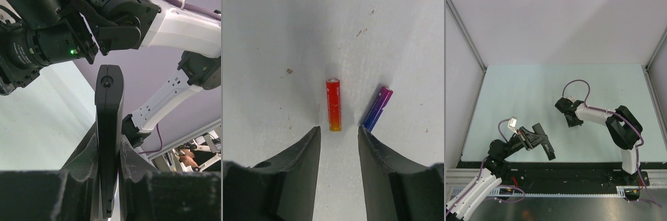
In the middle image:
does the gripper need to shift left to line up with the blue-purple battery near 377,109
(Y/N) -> N
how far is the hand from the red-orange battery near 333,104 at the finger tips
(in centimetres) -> 2.2 centimetres
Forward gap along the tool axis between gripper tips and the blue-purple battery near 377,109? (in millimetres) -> 16 millimetres
